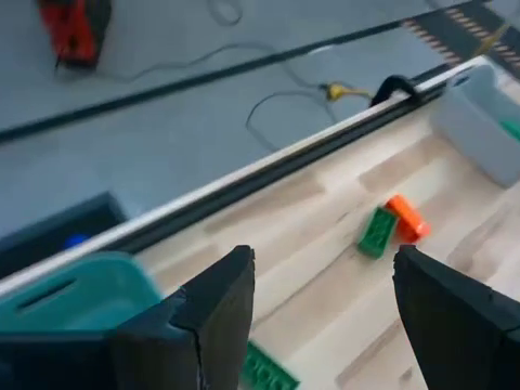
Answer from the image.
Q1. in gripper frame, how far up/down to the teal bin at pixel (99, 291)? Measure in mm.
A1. You'd move 138 millimeters down.

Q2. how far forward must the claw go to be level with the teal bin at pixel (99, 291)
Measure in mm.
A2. It's 179 millimeters.

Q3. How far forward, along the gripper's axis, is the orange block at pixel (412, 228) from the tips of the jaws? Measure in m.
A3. 0.314 meters along the approach axis.

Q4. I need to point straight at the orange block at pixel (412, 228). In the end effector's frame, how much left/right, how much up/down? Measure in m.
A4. Shift 0.141 meters right and 0.133 meters down.

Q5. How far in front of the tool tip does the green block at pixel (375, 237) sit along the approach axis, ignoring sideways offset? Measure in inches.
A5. Something like 11.8 inches.

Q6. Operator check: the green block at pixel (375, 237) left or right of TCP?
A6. Right for the green block at pixel (375, 237).

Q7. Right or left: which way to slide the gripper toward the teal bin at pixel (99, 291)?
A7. Left!

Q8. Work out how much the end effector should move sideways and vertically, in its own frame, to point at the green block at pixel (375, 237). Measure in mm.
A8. Shift 91 millimeters right and 141 millimeters down.

